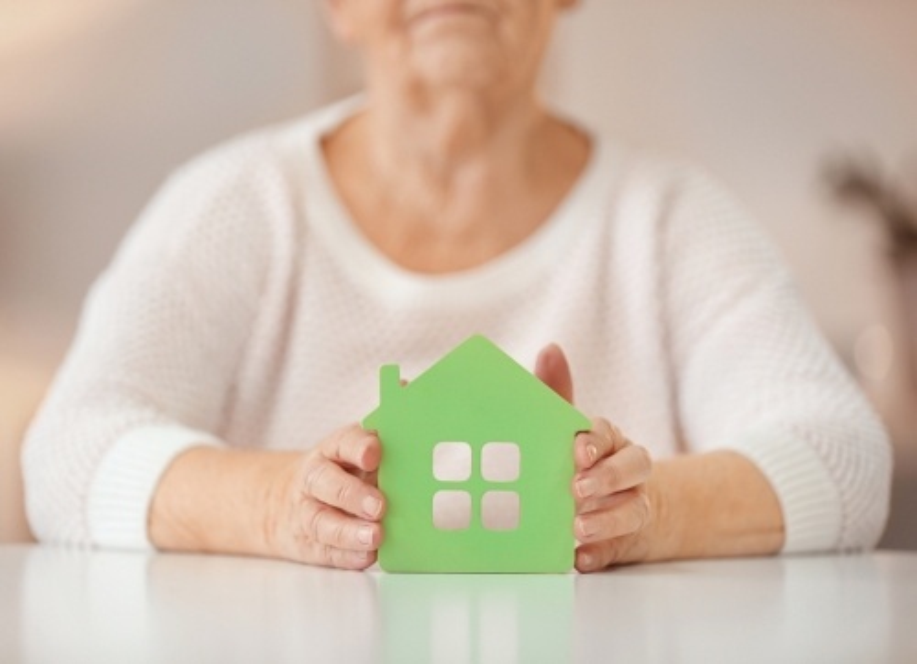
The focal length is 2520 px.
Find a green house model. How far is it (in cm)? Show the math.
Pixel: (475, 466)
Edge pixels: (452, 351), (496, 571)
Span in pixels = √((496 - 452)² + (571 - 351)²) = 224 px
Actual span ≈ 14.0 cm
Distance from the camera = focal length × actual span / span in pixels = 2520 × 14.0 / 224 = 157.5 cm
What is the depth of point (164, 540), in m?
1.775
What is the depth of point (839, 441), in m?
1.819
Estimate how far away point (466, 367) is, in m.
1.567
